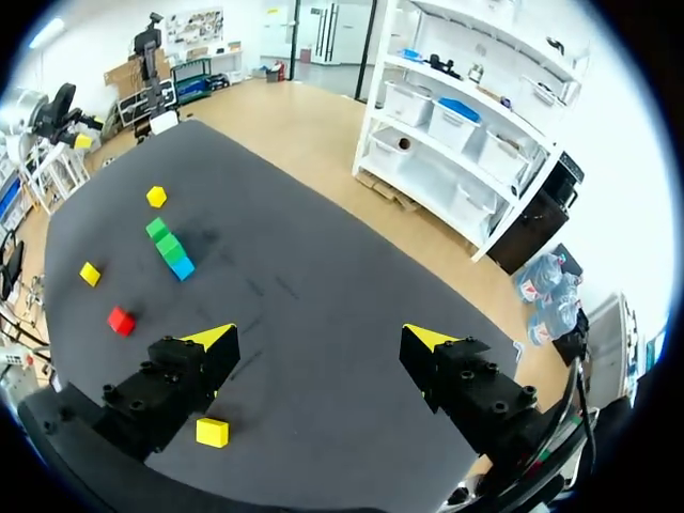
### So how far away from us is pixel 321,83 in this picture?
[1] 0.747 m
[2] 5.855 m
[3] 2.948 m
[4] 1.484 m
3

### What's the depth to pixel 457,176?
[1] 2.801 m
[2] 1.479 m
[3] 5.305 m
2

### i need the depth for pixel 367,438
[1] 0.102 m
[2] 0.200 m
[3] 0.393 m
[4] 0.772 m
2

